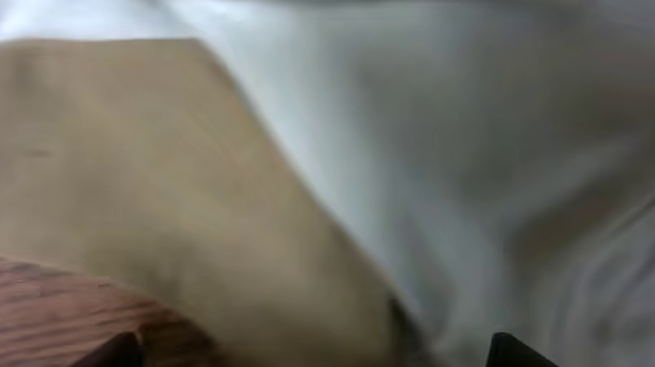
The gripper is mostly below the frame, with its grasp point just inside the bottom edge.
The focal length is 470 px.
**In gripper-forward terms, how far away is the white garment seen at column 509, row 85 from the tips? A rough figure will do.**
3 cm

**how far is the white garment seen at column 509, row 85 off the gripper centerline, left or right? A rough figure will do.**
Right: 4 cm

